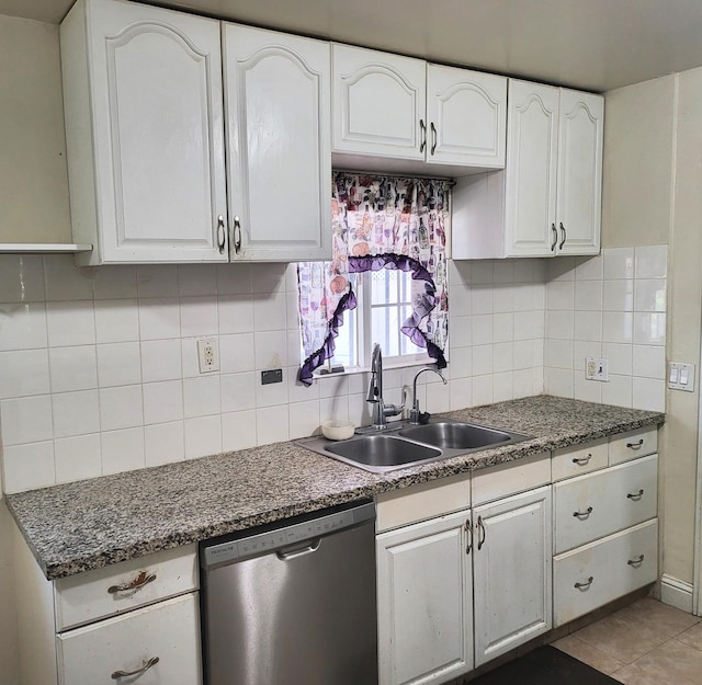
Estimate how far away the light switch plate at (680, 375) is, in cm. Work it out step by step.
Opposite edges: (681, 362), (681, 390)
Actual size ≈ 12.5 cm
Size in pixels = 390 - 362 = 28 px
Focal length ≈ 660 px
Distance from the camera = focal length * actual size / size in pixels = 660 * 12.5 / 28 = 294.6 cm
